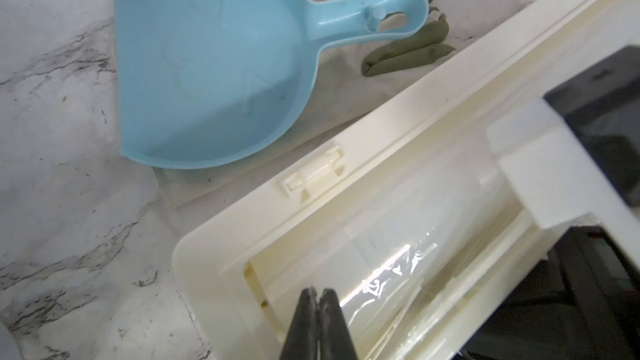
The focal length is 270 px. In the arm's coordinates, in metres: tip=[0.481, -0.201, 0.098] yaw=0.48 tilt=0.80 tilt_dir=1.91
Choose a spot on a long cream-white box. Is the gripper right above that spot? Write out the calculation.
Long cream-white box: pixel (300, 217)
Spot straight below the gripper: (313, 299)
Offset right in the image ≈ -0.006 m
Offset up in the image ≈ 0.026 m
Image right, in the arm's axes = (cos(yaw), sin(yaw)) = (cos(0.48), sin(0.48)) = (0.887, 0.462)
Image up, in the arm's axes = (-sin(yaw), cos(yaw)) = (-0.462, 0.887)
Move = offset right × image right + offset up × image up = -0.006 × (0.887, 0.462) + 0.026 × (-0.462, 0.887) = (-0.017, 0.020) m
New position = tip + move = (0.481, -0.201) + (-0.017, 0.020) = (0.464, -0.181) m
Distance to move = √((-0.017)² + 0.020²) = 0.026 m
Lined up (within 0.02 m)? 0.026 ≥ 0.02, so no
